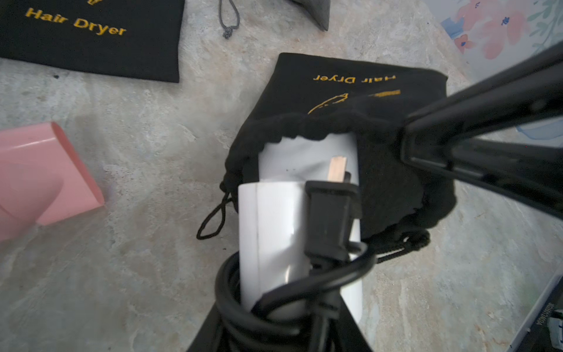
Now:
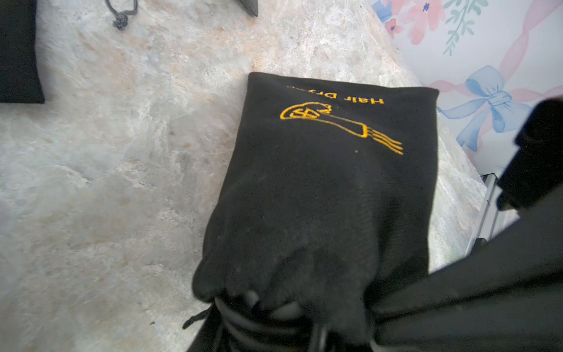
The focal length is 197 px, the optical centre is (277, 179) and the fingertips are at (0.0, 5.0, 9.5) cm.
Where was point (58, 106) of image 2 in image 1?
[184, 86]
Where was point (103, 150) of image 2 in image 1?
[207, 119]
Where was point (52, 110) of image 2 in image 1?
[181, 89]
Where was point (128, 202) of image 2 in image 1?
[218, 157]
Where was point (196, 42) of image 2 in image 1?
[277, 49]
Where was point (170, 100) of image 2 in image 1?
[254, 90]
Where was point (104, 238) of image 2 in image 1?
[201, 179]
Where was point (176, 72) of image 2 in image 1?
[260, 70]
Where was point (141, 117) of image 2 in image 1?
[233, 99]
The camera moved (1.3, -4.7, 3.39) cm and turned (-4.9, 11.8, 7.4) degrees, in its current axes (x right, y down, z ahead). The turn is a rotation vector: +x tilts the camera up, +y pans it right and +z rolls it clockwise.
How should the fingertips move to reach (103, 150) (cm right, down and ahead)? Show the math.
Same point in image 1: (207, 119)
Lens distortion: small, but non-square pixels can throw off triangulation
Depth by eye ≈ 16.9 cm
Right of the camera ≈ -15.0 cm
Down from the camera ≈ -2.3 cm
Offset = (right, down, depth) - fingertips = (-15.0, -2.3, 16.9) - (0.0, 5.0, 9.5) = (-15.0, -7.3, 7.4) cm
Between the fingers? no
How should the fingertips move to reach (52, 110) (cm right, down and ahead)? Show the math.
Same point in image 1: (181, 89)
Lens distortion: small
Corrected for the turn = (181, 89) rotated by (4.9, -11.8, -7.4) degrees = (103, 71)
Parallax in x = 103 - 52 = 51 px
Pixels from centre = 103 - 277 = -174 px
Depth = (focal length · move right - pixels from centre · move ahead) / parallax = (197 · 1.3 - (-174) · 3.39) / 51 = (256.1 - (-589.86)) / 51 = 845.96 / 51 = 16.6 cm
Right of the camera ≈ -19.0 cm
Down from the camera ≈ -5.5 cm
Offset = (right, down, depth) - fingertips = (-19.0, -5.5, 16.6) - (0.0, 5.0, 9.5) = (-19.0, -10.5, 7.1) cm
Between the fingers? no
